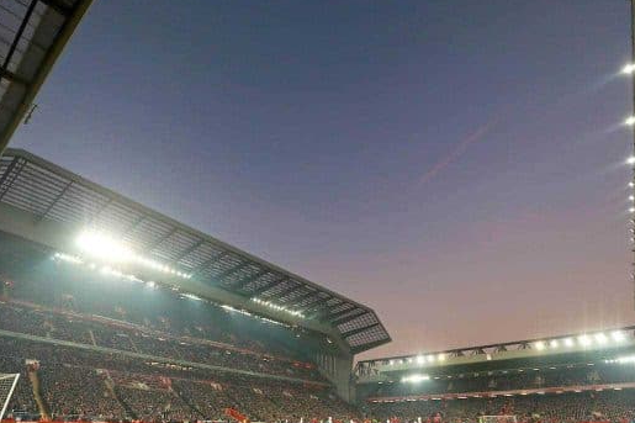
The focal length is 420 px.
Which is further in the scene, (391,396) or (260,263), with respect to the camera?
(391,396)

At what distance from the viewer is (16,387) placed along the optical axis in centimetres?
3369

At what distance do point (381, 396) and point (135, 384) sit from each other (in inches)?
1840

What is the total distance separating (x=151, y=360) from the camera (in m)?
49.3

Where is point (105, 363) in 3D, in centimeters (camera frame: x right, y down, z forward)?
(-2260, 1616, 4510)

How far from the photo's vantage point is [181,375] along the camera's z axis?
2035 inches

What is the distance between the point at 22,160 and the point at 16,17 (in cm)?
2673

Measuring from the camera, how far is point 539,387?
205ft

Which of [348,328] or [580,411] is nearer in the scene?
[580,411]

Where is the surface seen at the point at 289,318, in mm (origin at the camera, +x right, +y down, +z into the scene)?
(-4438, 16845, 65996)

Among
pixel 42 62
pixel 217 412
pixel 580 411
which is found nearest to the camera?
pixel 42 62

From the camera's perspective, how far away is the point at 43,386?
36085 mm

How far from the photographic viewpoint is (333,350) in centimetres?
7636

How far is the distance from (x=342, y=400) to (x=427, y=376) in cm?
1556

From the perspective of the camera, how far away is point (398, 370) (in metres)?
74.2

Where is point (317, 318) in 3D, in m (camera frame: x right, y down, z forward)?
(0.02, 18.01, 70.48)

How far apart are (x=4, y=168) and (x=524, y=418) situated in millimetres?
67086

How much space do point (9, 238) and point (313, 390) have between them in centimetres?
4799

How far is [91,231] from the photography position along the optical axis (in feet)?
147

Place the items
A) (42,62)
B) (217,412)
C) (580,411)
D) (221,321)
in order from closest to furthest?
(42,62)
(217,412)
(580,411)
(221,321)

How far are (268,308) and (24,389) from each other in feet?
111

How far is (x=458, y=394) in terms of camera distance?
68.8m
